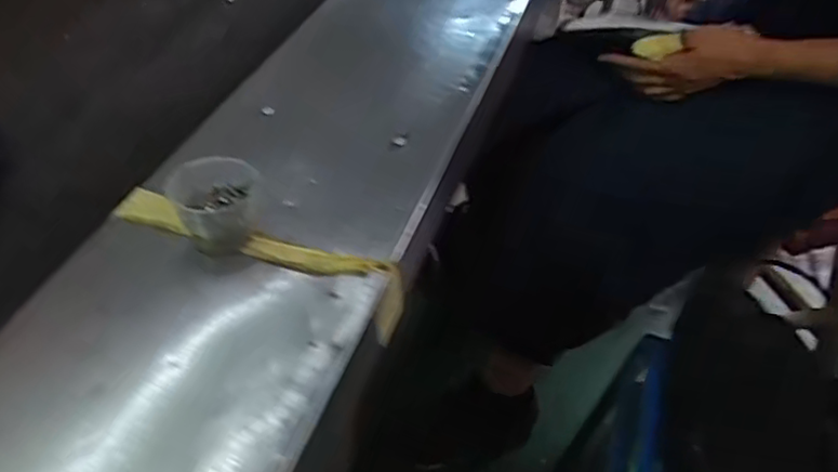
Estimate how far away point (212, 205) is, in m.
0.498
